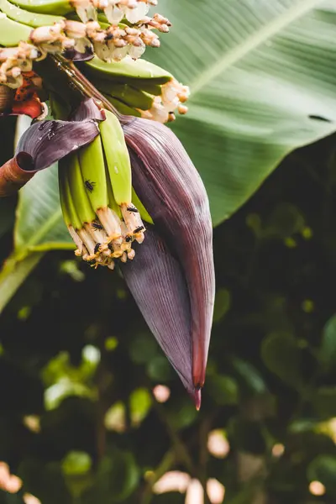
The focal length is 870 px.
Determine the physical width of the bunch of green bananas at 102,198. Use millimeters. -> 65 mm.
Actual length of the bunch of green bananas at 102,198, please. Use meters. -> 0.133 m.
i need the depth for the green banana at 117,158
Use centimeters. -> 73.2 cm.
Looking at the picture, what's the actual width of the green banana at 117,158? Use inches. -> 0.8 in.
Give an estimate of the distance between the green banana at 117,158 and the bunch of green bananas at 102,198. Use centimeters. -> 3.6 cm.
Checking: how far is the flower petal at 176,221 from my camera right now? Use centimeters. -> 73.2 cm.
